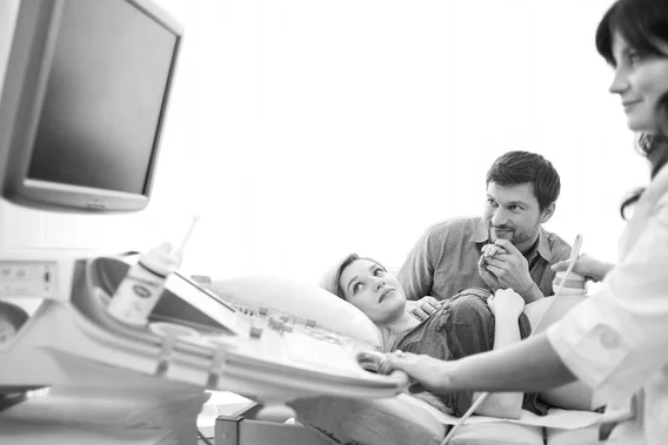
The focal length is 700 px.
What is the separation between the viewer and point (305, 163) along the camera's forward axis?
2.82m

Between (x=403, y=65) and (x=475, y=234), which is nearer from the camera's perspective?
(x=475, y=234)

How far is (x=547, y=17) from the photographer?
3125mm

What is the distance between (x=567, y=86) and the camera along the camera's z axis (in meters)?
3.11

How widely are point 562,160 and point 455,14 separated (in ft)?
2.59

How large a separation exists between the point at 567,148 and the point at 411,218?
777 millimetres

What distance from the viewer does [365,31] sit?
115 inches

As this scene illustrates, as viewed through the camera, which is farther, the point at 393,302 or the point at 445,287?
the point at 445,287

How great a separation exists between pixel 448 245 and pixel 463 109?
91cm

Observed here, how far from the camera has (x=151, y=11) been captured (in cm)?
114

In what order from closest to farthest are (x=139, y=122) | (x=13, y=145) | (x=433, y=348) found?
(x=13, y=145) → (x=139, y=122) → (x=433, y=348)

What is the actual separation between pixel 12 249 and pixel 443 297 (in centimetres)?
156

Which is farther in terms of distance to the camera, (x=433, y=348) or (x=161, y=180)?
(x=161, y=180)

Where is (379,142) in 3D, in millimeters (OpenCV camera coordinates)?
(188, -332, 2917)

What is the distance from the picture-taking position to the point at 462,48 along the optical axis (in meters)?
3.07

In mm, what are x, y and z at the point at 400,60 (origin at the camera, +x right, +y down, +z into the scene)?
(282, -688, 2981)

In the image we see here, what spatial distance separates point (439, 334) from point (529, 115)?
170cm

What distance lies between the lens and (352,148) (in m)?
2.88

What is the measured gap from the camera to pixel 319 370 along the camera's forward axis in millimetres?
921

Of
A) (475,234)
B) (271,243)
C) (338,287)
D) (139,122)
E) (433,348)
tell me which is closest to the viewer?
(139,122)

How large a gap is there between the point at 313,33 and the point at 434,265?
1125 millimetres

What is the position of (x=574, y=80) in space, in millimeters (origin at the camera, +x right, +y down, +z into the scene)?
(1062, -628, 3109)

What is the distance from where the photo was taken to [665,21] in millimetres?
840
